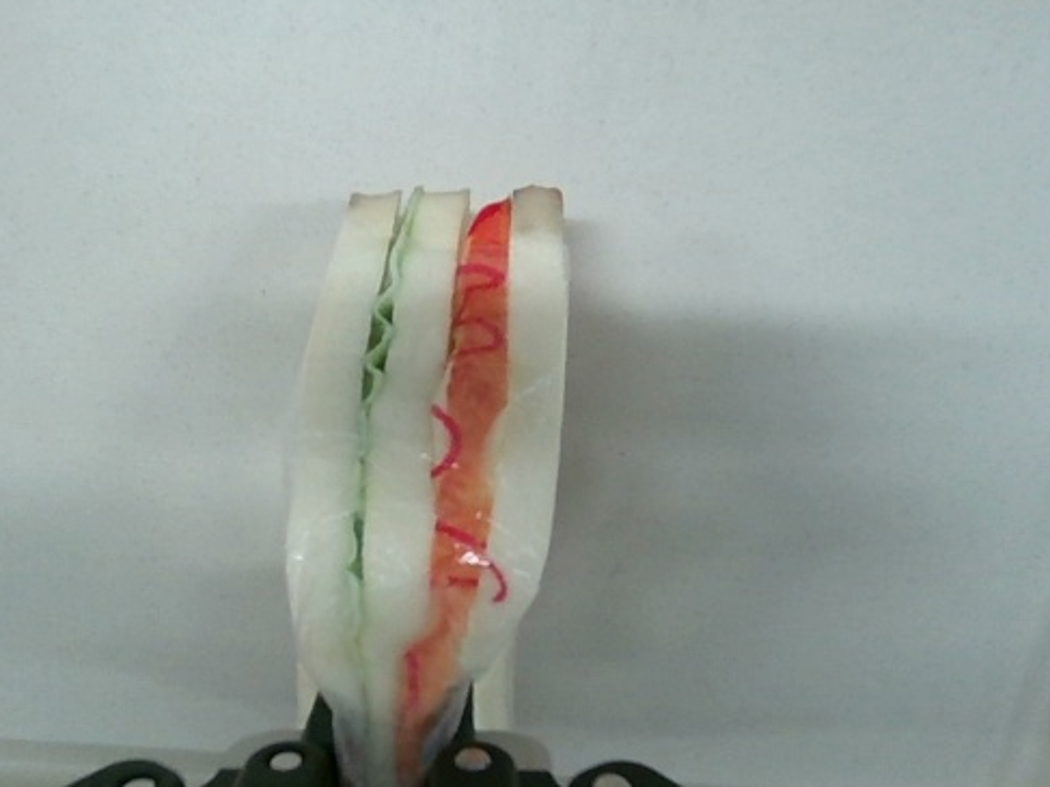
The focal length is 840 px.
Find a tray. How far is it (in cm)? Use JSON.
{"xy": [850, 330], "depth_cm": 22.1}
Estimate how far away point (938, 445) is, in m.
0.231
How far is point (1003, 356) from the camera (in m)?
0.223
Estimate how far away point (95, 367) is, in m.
0.225
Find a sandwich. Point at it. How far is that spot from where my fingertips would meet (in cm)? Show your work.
Where the fingertips would meet: at (405, 695), depth ≈ 16.3 cm
Sandwich: at (430, 548), depth ≈ 12.8 cm
Ahead = object depth - fingertip depth = 12.8 - 16.3 = -3.5 cm
Right of the fingertips ≈ 0.6 cm
Down from the fingertips ≈ -3.4 cm
Distance = √(ahead² + right² + down²) = √((-3.5)² + 0.6² + (-3.4)²) = 4.9 cm
